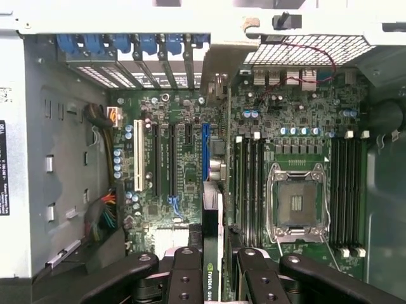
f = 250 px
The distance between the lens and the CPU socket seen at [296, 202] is 12.5 inches.
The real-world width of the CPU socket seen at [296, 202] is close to 3.1 inches.
